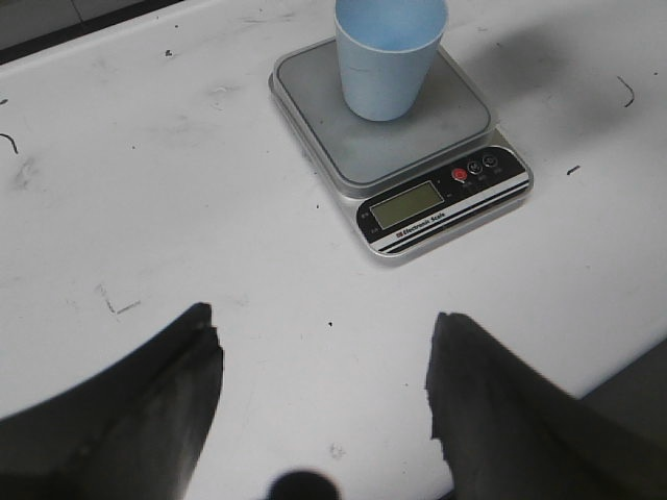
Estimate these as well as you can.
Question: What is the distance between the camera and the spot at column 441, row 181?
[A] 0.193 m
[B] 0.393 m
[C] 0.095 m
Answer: B

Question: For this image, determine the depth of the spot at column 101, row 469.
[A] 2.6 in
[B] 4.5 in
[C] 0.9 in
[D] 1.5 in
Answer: A

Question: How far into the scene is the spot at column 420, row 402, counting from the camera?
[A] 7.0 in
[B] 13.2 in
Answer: B

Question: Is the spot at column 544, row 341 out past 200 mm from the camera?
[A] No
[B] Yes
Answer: B

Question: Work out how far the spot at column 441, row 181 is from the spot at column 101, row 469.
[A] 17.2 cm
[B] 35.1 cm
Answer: B

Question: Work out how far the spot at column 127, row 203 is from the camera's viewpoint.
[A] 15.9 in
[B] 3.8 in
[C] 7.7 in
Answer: A

